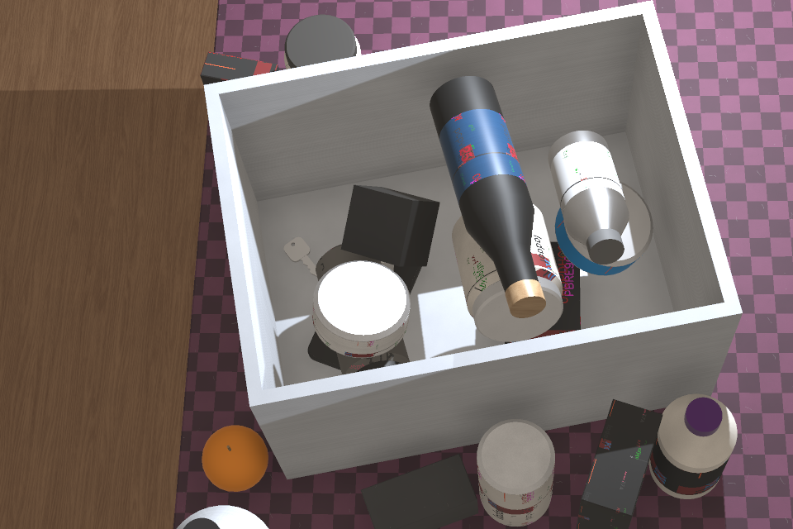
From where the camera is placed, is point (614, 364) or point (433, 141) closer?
point (614, 364)

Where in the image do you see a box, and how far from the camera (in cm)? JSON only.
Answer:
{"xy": [619, 467], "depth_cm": 122.5}

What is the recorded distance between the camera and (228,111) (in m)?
1.355

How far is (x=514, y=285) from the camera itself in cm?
122.3

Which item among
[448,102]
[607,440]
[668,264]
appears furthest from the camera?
[668,264]

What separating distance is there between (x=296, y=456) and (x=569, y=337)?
0.289 m

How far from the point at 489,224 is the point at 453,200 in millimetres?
259

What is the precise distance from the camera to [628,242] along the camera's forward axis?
4.491 feet

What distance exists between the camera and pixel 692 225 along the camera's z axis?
128.4 centimetres

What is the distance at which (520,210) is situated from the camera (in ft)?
4.123

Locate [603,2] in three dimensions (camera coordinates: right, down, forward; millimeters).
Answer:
(217, -274, 1590)

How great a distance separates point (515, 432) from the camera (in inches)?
50.68

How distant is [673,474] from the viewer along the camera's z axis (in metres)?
1.323

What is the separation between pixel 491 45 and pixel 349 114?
0.498ft

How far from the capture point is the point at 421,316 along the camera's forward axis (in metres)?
1.462

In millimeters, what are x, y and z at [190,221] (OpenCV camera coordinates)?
(-312, -66, 2299)

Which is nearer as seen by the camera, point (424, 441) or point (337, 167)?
point (424, 441)

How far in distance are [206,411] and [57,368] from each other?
838 millimetres

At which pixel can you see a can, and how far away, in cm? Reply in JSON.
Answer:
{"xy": [361, 309], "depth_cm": 131.2}
